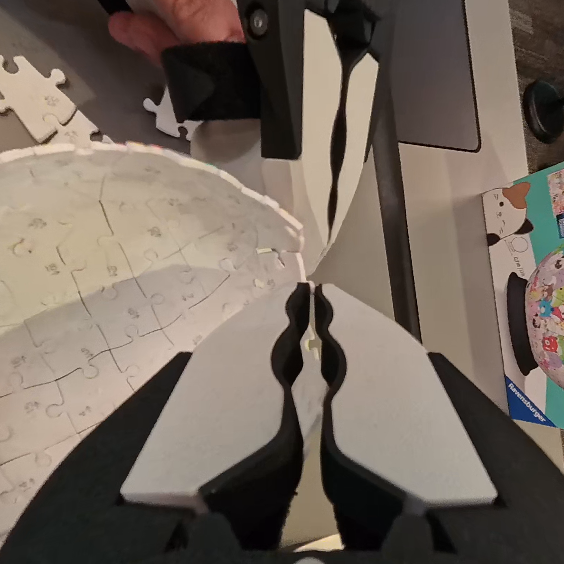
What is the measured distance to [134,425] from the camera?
7.5 centimetres

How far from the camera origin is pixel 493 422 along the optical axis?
0.071 metres

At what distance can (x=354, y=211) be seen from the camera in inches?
10.20

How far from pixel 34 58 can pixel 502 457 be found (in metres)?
0.240

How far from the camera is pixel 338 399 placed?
78mm

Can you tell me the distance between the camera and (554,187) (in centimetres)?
26.1

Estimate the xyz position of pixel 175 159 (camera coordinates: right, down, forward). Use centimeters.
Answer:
(-3.0, -3.4, 11.7)

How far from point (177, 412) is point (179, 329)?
0.103m

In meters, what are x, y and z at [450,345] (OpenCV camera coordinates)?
(0.131, 0.051, 0.281)

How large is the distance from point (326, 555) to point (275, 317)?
0.065 m

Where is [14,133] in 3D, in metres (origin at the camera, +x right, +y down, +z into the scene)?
(-0.116, -0.063, 0.187)

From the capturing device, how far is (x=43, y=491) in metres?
0.063

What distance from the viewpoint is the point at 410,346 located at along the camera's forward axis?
9.4 centimetres

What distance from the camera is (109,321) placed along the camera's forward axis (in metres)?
0.167

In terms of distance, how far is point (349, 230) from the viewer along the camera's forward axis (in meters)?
0.255
